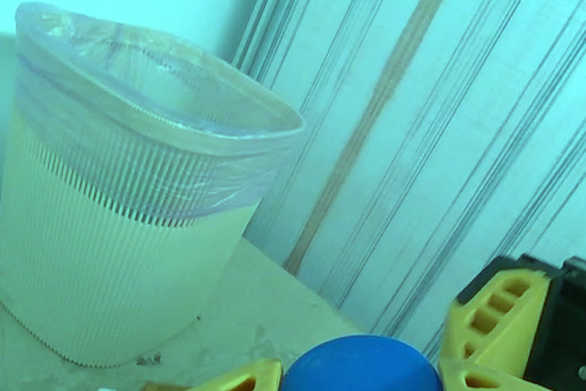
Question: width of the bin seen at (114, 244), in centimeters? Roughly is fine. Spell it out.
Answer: Twenty-five centimetres

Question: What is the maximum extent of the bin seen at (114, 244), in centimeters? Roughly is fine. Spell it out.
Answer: Thirty-six centimetres

